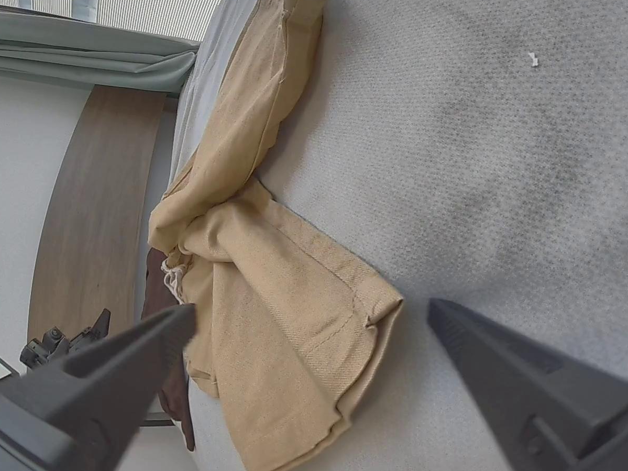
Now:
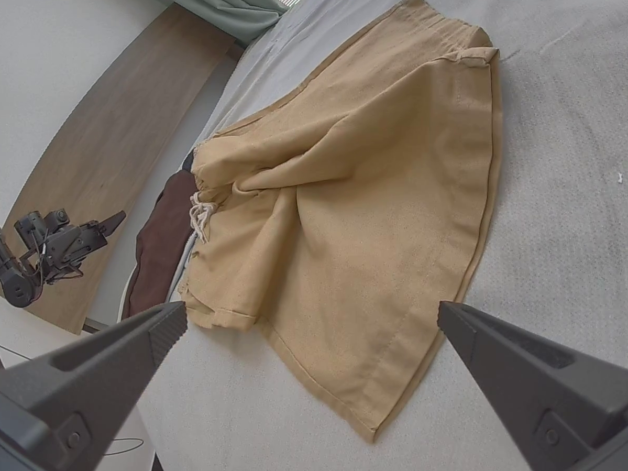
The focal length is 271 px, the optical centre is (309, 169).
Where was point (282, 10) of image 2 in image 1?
[196, 47]
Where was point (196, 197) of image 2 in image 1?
[165, 266]
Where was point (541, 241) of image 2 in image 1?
[449, 204]
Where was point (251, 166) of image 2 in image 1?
[183, 222]
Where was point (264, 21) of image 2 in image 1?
[183, 65]
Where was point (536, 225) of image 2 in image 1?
[435, 182]
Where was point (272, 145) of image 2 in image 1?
[182, 195]
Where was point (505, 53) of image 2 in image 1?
out of view
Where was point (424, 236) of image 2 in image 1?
[323, 242]
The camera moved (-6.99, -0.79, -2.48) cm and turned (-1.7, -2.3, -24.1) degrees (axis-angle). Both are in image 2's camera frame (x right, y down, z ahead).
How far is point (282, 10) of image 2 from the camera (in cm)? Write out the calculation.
In image 1: (196, 47)
Lens distortion: too large to triangulate
Estimated depth: about 117.9 cm
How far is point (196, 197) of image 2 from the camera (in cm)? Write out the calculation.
In image 1: (165, 266)
Lens distortion: too large to triangulate
Estimated depth: about 43.3 cm
